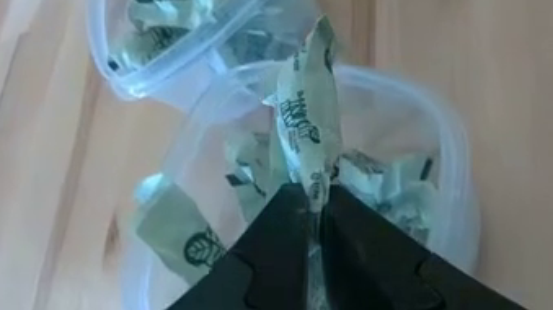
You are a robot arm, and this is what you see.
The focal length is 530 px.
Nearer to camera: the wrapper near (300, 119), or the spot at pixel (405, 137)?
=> the wrapper near (300, 119)
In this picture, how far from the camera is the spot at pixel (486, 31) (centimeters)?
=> 17.7 cm
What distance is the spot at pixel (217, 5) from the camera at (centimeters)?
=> 17.4 cm
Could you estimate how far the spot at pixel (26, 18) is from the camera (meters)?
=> 0.377 m
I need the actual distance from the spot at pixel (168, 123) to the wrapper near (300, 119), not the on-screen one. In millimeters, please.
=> 148 mm
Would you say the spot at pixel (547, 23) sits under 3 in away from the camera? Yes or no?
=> no
